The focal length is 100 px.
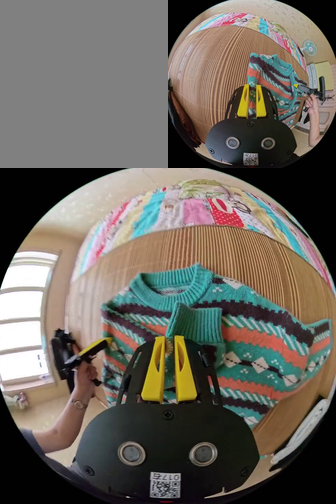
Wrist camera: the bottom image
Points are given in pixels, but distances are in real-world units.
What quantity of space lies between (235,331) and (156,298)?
0.529 ft

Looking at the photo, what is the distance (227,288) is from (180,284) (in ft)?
0.291

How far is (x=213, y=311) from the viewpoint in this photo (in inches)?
5.61

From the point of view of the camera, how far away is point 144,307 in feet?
0.679

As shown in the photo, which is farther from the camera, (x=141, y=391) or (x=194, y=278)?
(x=194, y=278)

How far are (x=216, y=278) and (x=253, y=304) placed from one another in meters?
0.076

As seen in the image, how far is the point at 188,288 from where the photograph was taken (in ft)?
0.542

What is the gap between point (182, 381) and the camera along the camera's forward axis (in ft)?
0.227

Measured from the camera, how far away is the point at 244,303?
12.8 cm

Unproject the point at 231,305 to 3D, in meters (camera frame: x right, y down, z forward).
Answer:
(0.107, -0.057, 0.139)

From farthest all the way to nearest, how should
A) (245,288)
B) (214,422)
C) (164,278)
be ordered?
(164,278), (245,288), (214,422)

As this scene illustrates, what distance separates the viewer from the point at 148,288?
19.5cm

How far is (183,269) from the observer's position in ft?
0.530

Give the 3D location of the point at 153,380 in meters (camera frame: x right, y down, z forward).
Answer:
(-0.010, 0.031, 0.070)

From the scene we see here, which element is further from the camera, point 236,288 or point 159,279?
point 159,279

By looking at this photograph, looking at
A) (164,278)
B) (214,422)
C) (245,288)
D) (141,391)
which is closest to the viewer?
(214,422)

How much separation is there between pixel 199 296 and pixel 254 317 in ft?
0.337

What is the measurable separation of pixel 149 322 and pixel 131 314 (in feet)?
0.187

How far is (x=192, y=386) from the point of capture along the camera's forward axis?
2.59 inches

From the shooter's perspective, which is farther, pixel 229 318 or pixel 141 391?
pixel 229 318

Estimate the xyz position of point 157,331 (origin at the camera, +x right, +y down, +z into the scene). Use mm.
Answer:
(-21, -17, 197)

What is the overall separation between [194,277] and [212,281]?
1.28 inches

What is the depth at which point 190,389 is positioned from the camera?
6.4 cm
